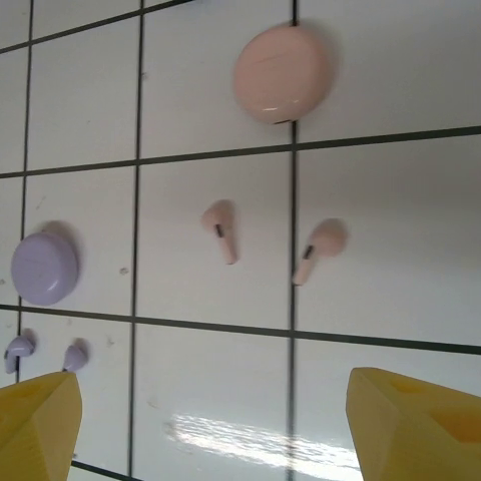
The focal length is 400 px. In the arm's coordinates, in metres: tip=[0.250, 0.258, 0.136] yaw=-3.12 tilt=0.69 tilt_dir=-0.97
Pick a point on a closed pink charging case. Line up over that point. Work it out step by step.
Closed pink charging case: at (282, 74)
Where the gripper would land: (311, 330)
Error right in the picture ~ -0.003 m
Error up in the picture ~ 0.128 m
Picture right, in the arm's axes = (cos(yaw), sin(yaw)) = (cos(-3.12), sin(-3.12)) = (-1.000, -0.022)
Picture up, in the arm's axes = (-sin(yaw), cos(yaw)) = (0.022, -1.000)
Move = error right * picture right + error up * picture up = -0.003 * (-1.000, -0.022) + 0.128 * (0.022, -1.000) = (0.006, -0.128) m
New position = tip + move = (0.250, 0.258) + (0.006, -0.128) = (0.256, 0.130) m
Length of the move = sqrt(0.006**2 + (-0.128)**2) = 0.128 m
Lined up before the move (within 0.02 m)? 0.128 >= 0.02, so no
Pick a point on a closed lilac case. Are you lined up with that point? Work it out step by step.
Closed lilac case: at (44, 270)
Where the gripper would land: (311, 330)
Error right in the picture ~ -0.165 m
Error up in the picture ~ 0.037 m
Picture right, in the arm's axes = (cos(yaw), sin(yaw)) = (cos(-3.12), sin(-3.12)) = (-1.000, -0.022)
Picture up, in the arm's axes = (-sin(yaw), cos(yaw)) = (0.022, -1.000)
Move = error right * picture right + error up * picture up = -0.165 * (-1.000, -0.022) + 0.037 * (0.022, -1.000) = (0.166, -0.033) m
New position = tip + move = (0.250, 0.258) + (0.166, -0.033) = (0.416, 0.225) m
Length of the move = sqrt(0.166**2 + (-0.033)**2) = 0.169 m
Lined up (within 0.02 m)? 0.169 >= 0.02, so no
